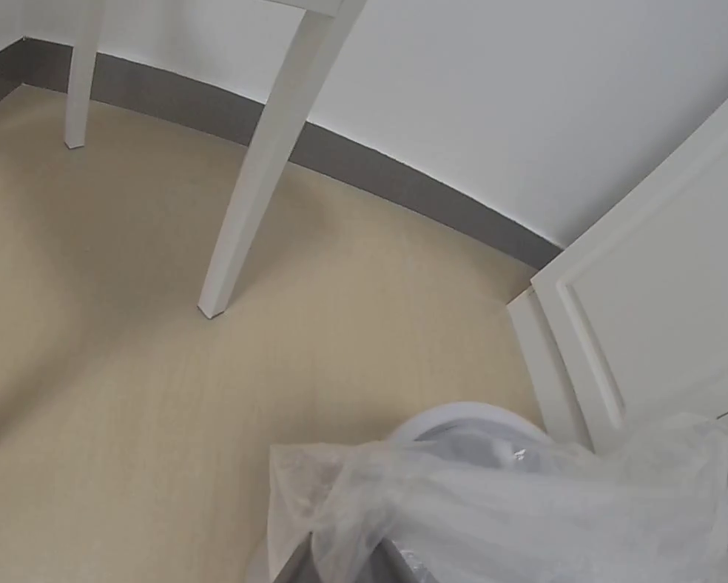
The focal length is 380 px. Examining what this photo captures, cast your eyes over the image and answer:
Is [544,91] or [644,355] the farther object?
[544,91]

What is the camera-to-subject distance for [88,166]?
48.1 cm

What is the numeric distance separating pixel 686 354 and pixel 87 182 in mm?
891

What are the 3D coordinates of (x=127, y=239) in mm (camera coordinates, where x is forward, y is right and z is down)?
(446, -306, -73)

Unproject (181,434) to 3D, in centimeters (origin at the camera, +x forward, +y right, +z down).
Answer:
(34.2, -18.3, 14.1)

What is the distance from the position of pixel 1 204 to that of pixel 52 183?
0.079m

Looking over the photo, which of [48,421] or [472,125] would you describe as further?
[472,125]

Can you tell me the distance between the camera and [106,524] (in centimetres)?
25.4

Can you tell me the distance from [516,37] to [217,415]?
751 mm

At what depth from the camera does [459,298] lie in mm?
748

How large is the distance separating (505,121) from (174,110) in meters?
0.628

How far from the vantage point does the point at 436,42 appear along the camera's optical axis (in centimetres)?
59.6

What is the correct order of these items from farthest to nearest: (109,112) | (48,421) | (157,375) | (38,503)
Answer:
(109,112), (157,375), (48,421), (38,503)

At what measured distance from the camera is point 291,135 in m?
0.294

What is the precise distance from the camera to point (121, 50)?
526 millimetres

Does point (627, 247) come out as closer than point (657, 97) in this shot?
Yes

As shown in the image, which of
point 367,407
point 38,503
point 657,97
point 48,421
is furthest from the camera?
point 657,97

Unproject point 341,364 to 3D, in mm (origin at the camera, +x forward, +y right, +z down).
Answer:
(503, -30, 97)

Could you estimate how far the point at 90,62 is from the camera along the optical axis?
0.411 metres

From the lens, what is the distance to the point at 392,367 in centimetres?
54.5

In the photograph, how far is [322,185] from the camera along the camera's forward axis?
0.748 metres

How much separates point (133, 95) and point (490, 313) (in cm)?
80.4

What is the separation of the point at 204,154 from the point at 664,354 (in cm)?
81.0
